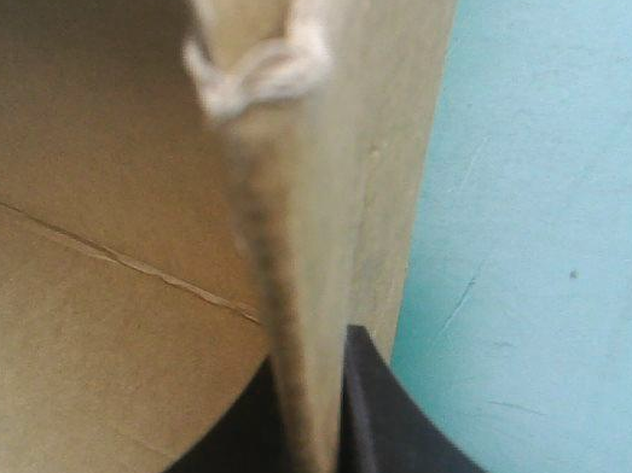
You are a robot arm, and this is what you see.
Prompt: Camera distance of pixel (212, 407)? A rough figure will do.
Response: 0.24 metres

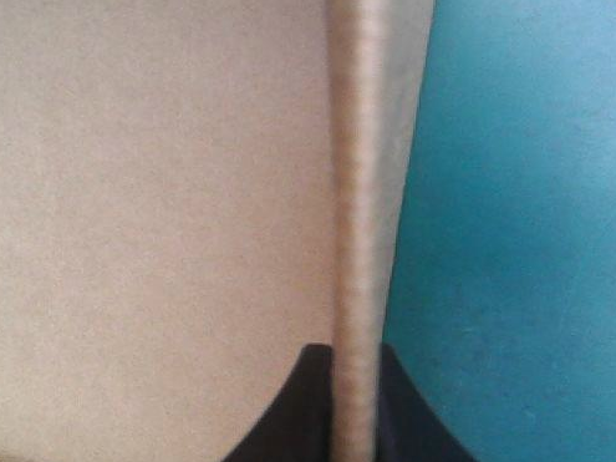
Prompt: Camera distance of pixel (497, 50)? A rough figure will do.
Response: 0.15 metres

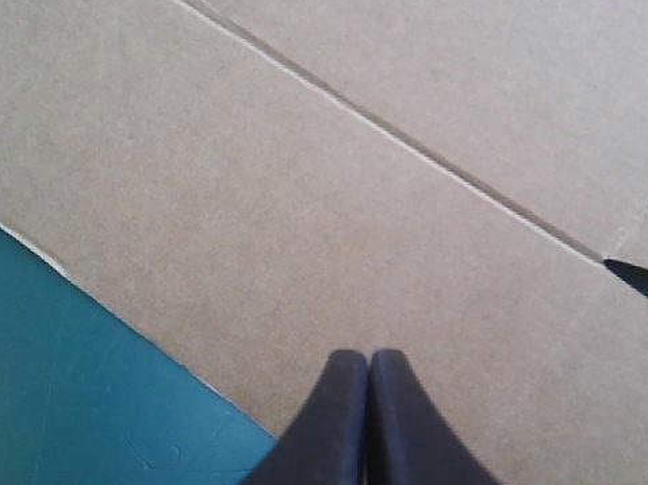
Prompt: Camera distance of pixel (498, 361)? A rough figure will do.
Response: 0.20 metres

